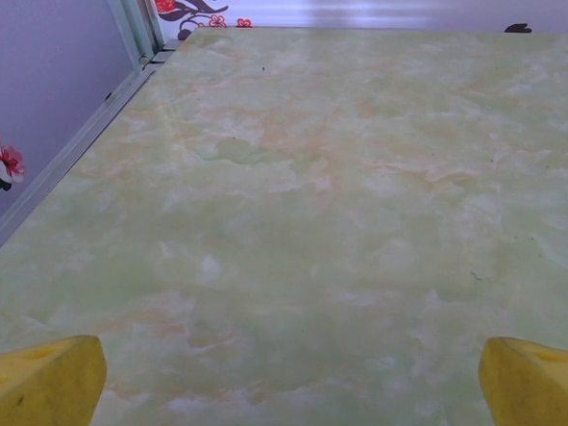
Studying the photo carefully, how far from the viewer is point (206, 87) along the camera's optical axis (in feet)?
1.103

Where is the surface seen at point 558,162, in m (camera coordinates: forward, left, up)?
(0.239, -0.177, 0.033)

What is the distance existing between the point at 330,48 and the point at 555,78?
0.195 m

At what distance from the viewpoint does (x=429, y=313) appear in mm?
177

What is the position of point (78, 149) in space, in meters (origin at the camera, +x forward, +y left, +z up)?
(0.324, 0.177, 0.055)

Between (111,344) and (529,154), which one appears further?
(529,154)

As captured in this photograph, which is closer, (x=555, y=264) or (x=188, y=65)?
(x=555, y=264)

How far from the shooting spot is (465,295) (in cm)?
18.2

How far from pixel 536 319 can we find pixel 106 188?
10.18 inches

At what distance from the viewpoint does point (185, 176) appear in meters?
0.256

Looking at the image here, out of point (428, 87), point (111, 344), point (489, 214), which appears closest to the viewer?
point (111, 344)

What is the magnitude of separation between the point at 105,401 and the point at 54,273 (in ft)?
0.278

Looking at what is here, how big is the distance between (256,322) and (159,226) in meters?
0.089

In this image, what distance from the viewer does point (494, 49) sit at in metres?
0.344

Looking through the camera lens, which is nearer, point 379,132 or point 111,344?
point 111,344

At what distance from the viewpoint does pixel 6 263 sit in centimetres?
21.7

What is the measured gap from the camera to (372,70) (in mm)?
334

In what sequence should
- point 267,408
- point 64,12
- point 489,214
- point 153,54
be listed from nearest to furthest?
point 267,408
point 489,214
point 64,12
point 153,54

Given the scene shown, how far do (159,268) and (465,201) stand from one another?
18.1 cm

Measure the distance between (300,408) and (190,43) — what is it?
0.374m

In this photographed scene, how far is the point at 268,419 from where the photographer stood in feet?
0.499

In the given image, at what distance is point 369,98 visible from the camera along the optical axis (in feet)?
0.999

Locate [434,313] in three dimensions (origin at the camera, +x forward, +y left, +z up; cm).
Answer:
(17.7, -7.1, -4.7)
